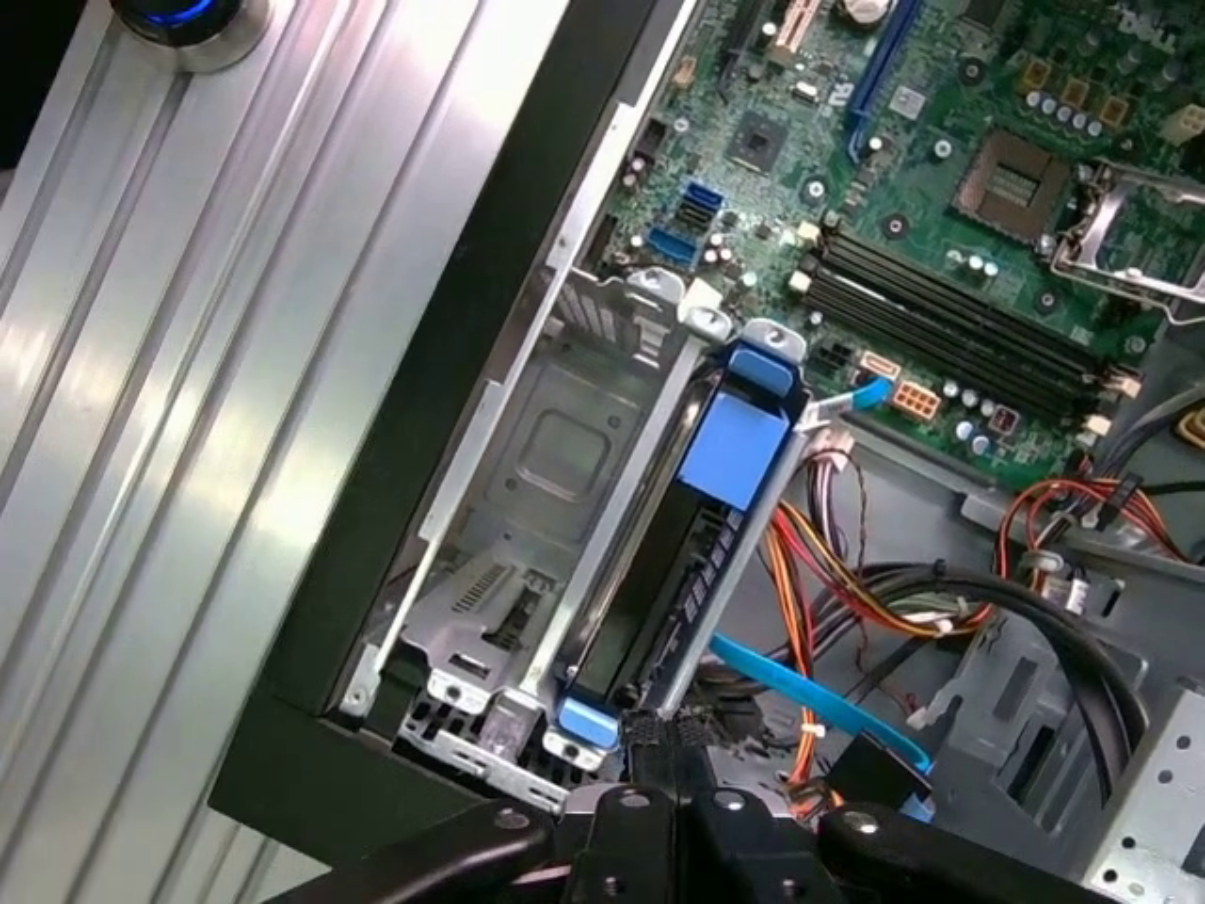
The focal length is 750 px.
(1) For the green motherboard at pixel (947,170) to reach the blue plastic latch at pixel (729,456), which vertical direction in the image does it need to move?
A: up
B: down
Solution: B
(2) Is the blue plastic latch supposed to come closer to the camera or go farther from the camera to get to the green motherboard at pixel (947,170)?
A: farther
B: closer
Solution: A
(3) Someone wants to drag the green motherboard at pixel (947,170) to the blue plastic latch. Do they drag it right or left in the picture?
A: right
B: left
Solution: B
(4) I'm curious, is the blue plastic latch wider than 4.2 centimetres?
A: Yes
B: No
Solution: B
